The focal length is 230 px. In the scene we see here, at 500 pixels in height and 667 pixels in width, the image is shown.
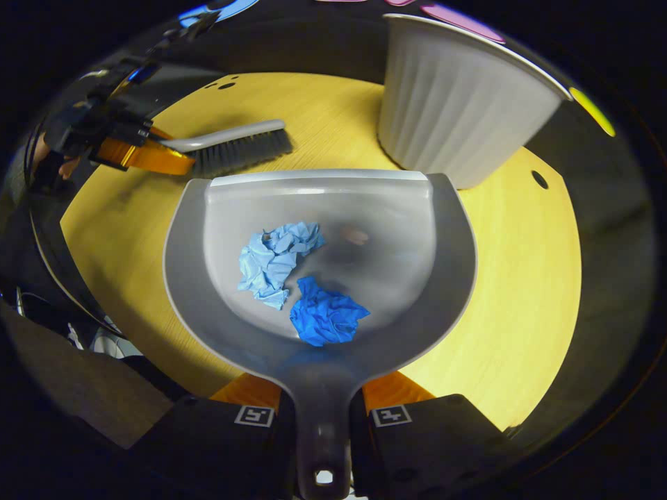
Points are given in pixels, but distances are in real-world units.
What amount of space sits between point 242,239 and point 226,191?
5.3 cm

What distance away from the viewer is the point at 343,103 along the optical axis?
1.150ft

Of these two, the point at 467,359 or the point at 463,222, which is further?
the point at 467,359

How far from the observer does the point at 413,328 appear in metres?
0.13

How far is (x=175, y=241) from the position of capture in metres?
0.13

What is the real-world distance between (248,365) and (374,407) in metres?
0.07

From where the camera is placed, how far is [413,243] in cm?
16.8

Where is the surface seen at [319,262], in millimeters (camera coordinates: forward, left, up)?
(166, 11, -11)

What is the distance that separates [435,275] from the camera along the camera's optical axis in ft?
0.51

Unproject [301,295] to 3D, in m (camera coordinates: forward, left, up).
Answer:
(0.157, 0.023, -0.038)

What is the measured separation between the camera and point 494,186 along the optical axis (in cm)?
28.3

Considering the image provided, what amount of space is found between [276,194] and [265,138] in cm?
14.1

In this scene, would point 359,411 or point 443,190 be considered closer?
point 359,411

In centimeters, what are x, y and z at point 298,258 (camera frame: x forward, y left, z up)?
(16.6, 2.6, -0.7)

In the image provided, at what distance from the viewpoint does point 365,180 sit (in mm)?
171

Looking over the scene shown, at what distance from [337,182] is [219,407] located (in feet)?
0.60

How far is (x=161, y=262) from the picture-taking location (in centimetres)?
22.4

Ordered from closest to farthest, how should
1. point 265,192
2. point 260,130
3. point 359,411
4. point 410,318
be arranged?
point 359,411
point 410,318
point 265,192
point 260,130

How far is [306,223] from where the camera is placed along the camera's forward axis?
172mm

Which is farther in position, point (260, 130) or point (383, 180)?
point (260, 130)

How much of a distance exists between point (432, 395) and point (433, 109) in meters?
0.25

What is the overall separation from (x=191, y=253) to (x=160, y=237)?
0.515 feet

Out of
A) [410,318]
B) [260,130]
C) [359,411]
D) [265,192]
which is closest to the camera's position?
[359,411]
